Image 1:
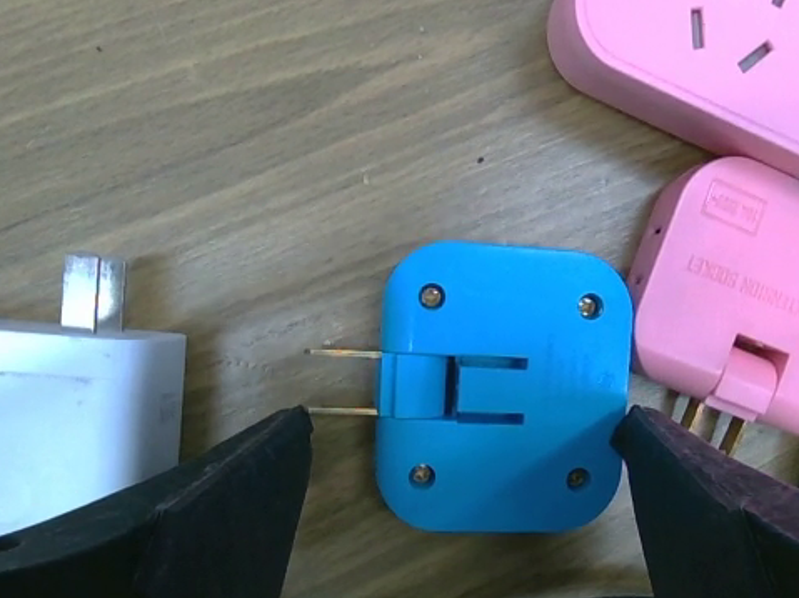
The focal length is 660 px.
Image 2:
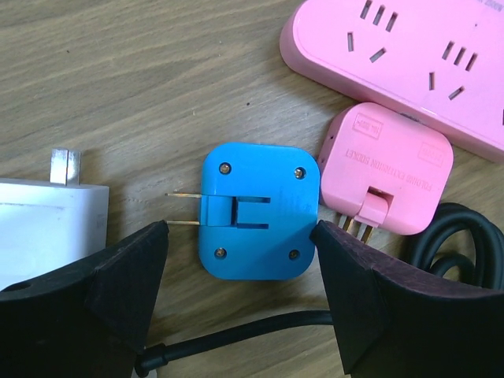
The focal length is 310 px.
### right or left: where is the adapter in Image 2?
Right

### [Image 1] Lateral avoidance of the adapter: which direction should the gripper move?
Left

